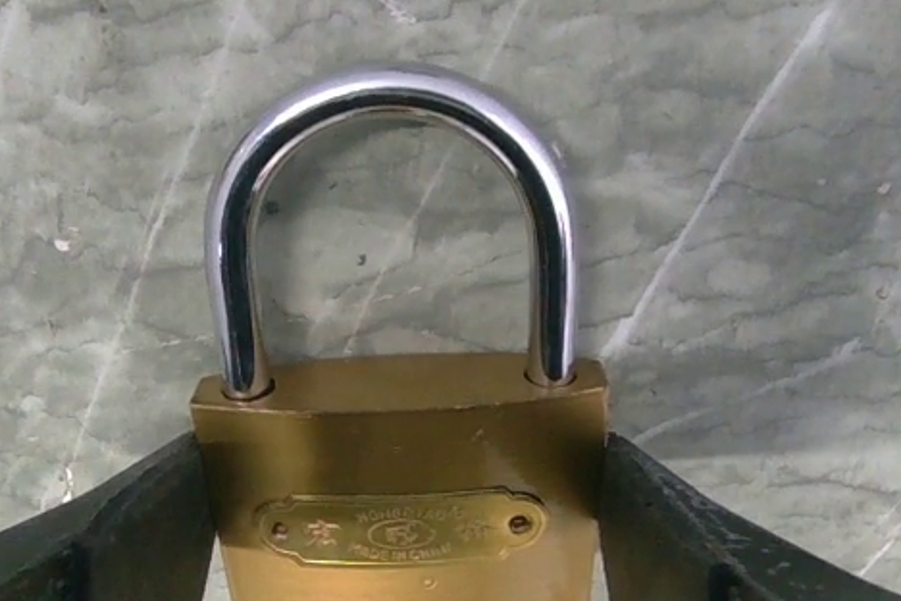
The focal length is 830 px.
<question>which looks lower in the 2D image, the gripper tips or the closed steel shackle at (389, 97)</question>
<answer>the gripper tips</answer>
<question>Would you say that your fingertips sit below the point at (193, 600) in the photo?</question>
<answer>no</answer>
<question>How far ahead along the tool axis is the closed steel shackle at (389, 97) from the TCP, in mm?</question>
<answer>23 mm</answer>
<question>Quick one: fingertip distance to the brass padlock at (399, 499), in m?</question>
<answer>0.016 m</answer>
